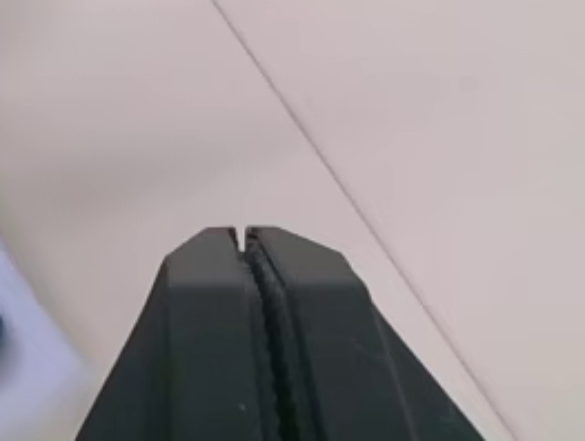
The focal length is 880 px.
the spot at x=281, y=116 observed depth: 27.8 centimetres
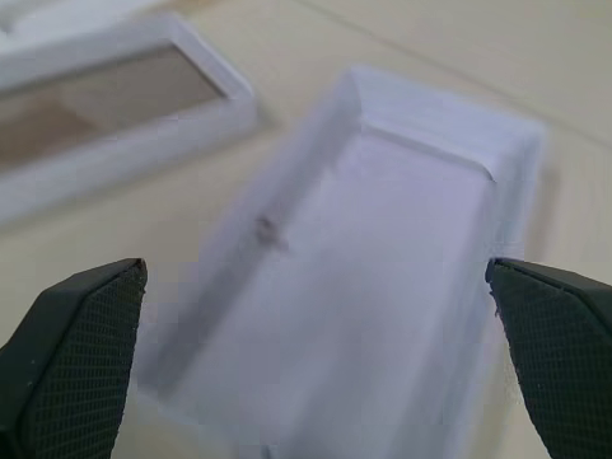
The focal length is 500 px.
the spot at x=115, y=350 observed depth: 8.0 centimetres
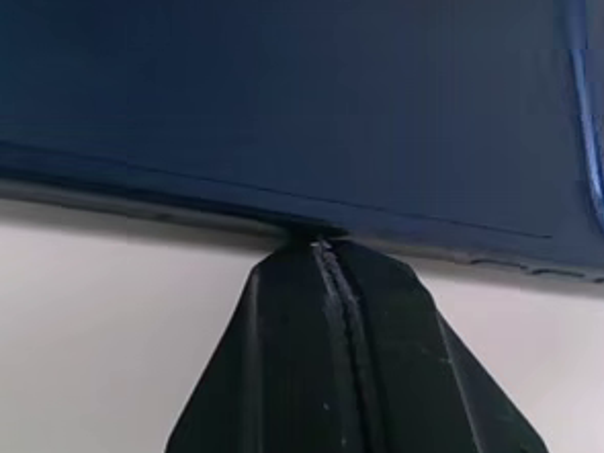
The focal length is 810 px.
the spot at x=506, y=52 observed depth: 13.0 centimetres
